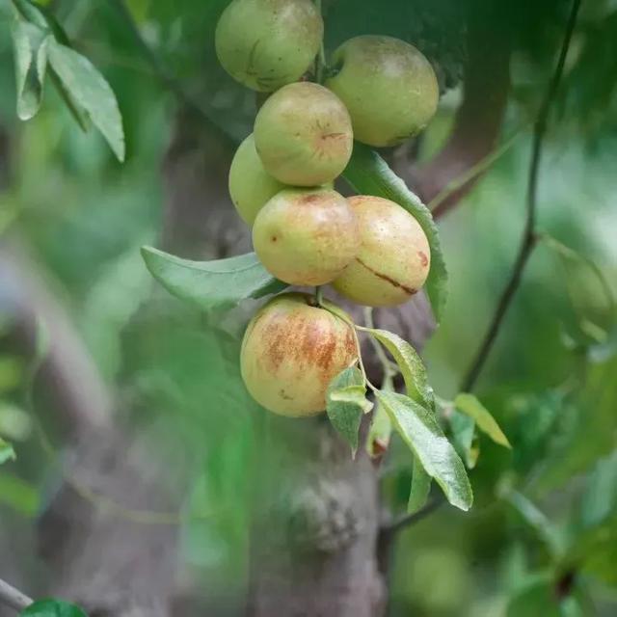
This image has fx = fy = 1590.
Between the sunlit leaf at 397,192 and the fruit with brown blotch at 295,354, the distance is 2.3 inches.
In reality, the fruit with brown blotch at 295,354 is 1.2 inches wide.
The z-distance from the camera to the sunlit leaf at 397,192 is 16.4 inches.
